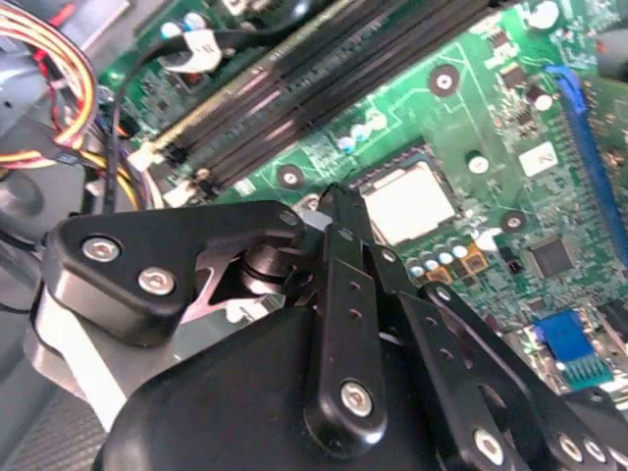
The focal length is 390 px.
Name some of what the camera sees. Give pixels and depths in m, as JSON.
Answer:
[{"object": "cpu", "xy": [406, 203], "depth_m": 0.173}, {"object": "green motherboard", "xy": [509, 148], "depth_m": 0.164}]

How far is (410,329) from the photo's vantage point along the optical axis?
0.089 metres

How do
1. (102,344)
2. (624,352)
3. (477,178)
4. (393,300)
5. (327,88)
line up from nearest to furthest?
(102,344) → (393,300) → (327,88) → (477,178) → (624,352)

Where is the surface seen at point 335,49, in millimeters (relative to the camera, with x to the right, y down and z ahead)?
(8, -69, 144)

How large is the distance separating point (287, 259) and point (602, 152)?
12.6 centimetres

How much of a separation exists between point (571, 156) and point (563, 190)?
0.016 meters

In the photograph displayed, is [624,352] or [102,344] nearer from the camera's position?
[102,344]

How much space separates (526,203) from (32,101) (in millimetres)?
228

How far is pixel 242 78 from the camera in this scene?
0.124m

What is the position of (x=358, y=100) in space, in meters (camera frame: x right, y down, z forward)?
(0.018, -0.052, 0.153)

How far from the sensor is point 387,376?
0.079m

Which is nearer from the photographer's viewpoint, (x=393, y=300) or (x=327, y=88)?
(x=393, y=300)

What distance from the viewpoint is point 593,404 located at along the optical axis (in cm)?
15.7

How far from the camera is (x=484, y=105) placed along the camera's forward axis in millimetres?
156

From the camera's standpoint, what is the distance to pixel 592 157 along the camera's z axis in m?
0.156

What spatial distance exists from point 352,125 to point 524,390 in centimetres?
11.5

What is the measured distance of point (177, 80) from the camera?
0.157 m

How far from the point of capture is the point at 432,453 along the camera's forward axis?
67 mm
